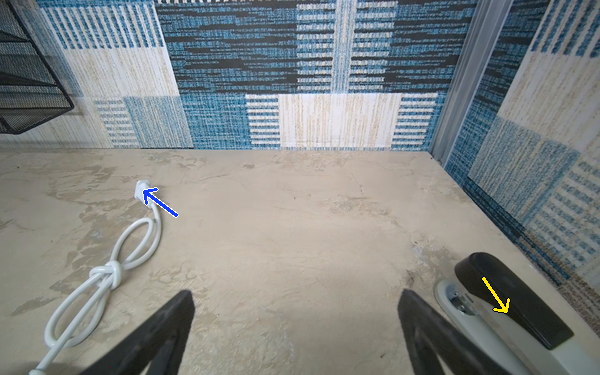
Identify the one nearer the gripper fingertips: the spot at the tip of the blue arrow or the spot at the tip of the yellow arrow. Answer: the spot at the tip of the yellow arrow
